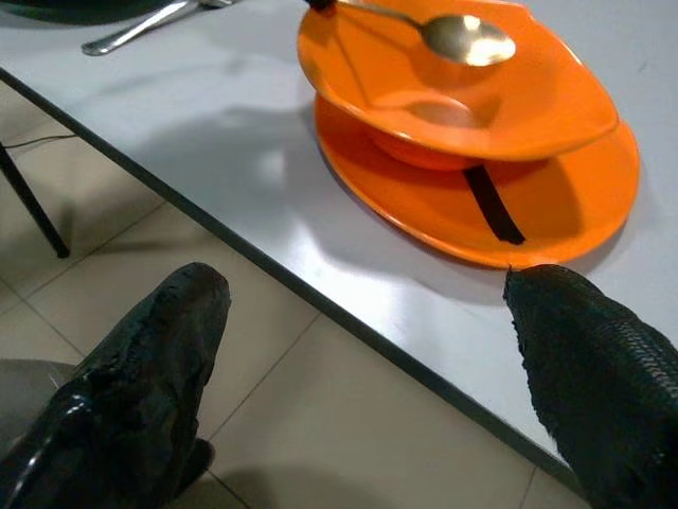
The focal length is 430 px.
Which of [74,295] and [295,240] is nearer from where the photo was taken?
[295,240]

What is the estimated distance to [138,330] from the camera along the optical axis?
2.67 inches

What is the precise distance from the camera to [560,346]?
76 mm

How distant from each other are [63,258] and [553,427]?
3.434ft

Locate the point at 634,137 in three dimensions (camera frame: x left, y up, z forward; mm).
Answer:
(-192, 73, 279)

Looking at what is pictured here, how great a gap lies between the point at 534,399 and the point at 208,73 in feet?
1.039

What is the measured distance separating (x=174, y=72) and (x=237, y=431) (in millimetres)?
705

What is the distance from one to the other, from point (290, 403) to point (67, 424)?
0.841 meters

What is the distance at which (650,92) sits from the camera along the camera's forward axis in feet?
1.127

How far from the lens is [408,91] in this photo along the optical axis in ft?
0.953

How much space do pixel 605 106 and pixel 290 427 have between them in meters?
0.774

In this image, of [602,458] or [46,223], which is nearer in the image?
[602,458]

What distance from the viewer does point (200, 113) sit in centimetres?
29.2

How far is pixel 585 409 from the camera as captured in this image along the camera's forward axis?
0.231ft

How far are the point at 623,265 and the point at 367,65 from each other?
0.192 metres

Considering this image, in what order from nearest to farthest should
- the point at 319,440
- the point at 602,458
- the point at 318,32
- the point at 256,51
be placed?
the point at 602,458 < the point at 318,32 < the point at 256,51 < the point at 319,440

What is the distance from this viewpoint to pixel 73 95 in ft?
0.973

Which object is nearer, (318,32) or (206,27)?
(318,32)

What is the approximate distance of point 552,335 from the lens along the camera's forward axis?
79mm

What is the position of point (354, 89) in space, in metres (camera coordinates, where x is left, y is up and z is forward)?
(-0.009, 0.101, 0.270)

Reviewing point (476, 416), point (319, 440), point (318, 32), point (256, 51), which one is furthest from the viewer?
point (319, 440)

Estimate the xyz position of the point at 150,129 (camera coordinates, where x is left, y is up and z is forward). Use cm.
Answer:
(12.4, 7.8, 28.1)

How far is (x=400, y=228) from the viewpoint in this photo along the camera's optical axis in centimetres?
23.9
